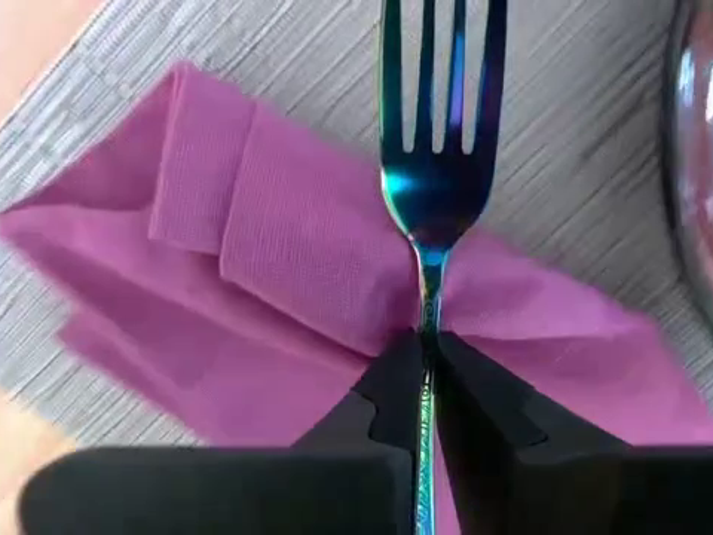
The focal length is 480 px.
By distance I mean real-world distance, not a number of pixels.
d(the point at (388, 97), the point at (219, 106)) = 4 centimeters
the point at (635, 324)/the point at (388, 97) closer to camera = the point at (388, 97)
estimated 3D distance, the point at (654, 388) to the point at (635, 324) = 2 centimeters
